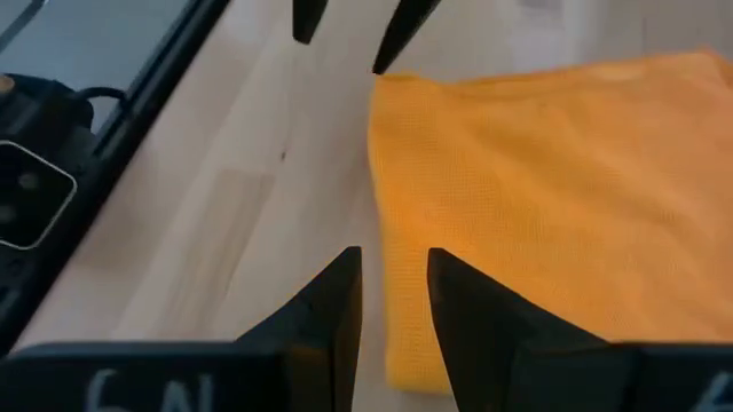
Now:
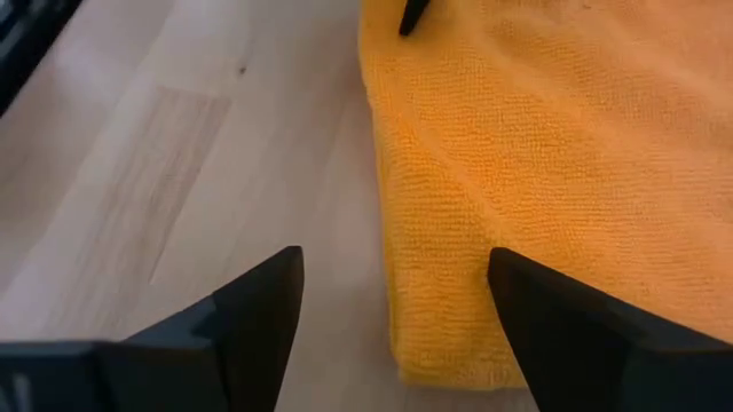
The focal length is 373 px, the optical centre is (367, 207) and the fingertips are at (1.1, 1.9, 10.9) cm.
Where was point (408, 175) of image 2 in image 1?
[400, 235]
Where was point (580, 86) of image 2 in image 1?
[532, 168]
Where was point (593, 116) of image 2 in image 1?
[542, 192]
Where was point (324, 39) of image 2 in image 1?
[344, 132]
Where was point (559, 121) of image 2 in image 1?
[514, 196]
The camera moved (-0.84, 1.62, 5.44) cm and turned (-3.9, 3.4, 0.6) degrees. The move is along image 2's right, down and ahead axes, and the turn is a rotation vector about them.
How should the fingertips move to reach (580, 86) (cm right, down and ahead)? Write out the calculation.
In image 1: (532, 168)
Lens distortion: small
Without the rotation = (532, 168) rotated by (3.9, -3.4, -0.6) degrees = (507, 142)
Parallax in x = 507 - 580 = -73 px
Pixels from centre = 507 - 367 = 140 px
Depth = (focal length × move right - pixels from centre × move ahead) / parallax = (373 × (-0.84) - 140 × 5.44) / (-73) = (-313.32 - 761.6) / (-73) = -1074.92 / (-73) = 14.7 cm
Right of the camera = (x - centre x) × depth / focal length = (580 - 367) × 14.7 / 373 = 8.4 cm
Down from the camera = (y - centre y) × depth / focal length = (86 - 207) × 14.7 / 373 = -4.8 cm
From the fingertips = (right, down, depth) - fingertips = (8.4, -4.8, 14.7) - (1.1, 1.9, 10.9) = (7.3, -6.7, 3.8) cm
Would closing now pinch that exact spot? no
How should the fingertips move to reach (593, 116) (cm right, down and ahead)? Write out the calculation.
In image 1: (542, 192)
Lens distortion: small
Without the rotation = (542, 192) rotated by (3.9, -3.4, -0.6) degrees = (516, 165)
Parallax in x = 516 - 593 = -77 px
Pixels from centre = 516 - 367 = 149 px
Depth = (focal length × move right - pixels from centre × move ahead) / parallax = (373 × (-0.84) - 149 × 5.44) / (-77) = (-313.32 - 810.56) / (-77) = -1123.88 / (-77) = 14.6 cm
Right of the camera = (x - centre x) × depth / focal length = (593 - 367) × 14.6 / 373 = 8.8 cm
Down from the camera = (y - centre y) × depth / focal length = (116 - 207) × 14.6 / 373 = -3.6 cm
From the fingertips = (right, down, depth) - fingertips = (8.8, -3.6, 14.6) - (1.1, 1.9, 10.9) = (7.7, -5.5, 3.7) cm
Would closing now pinch that exact spot? no
